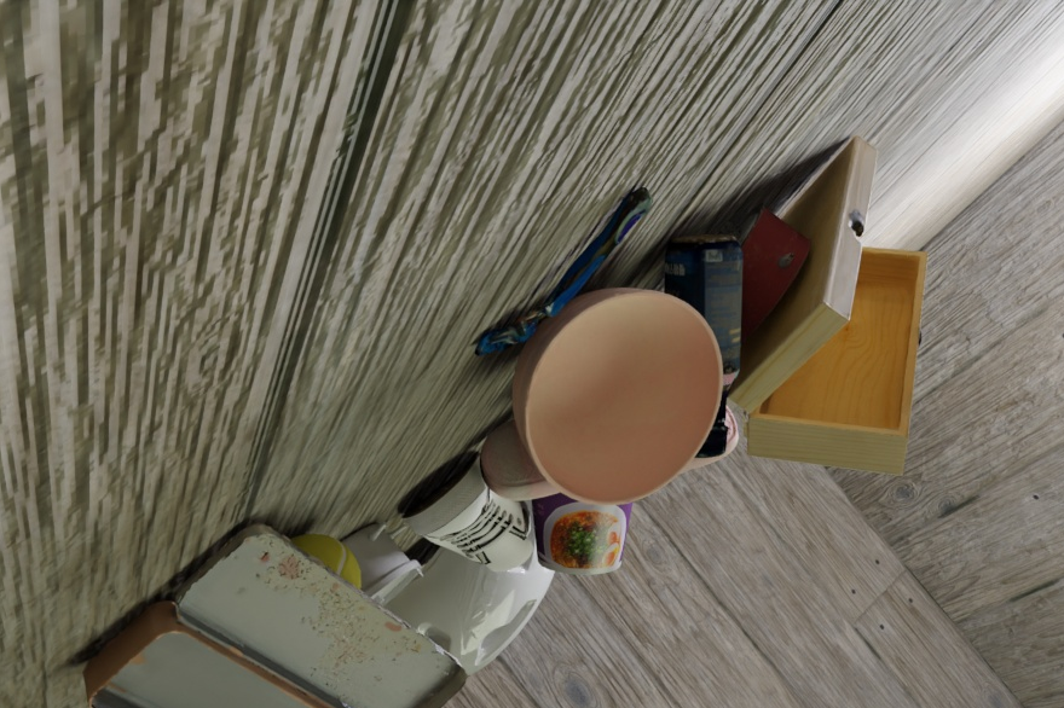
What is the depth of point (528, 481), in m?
0.917
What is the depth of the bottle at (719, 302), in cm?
80.6
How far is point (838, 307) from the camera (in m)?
0.850
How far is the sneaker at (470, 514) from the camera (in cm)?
103.2
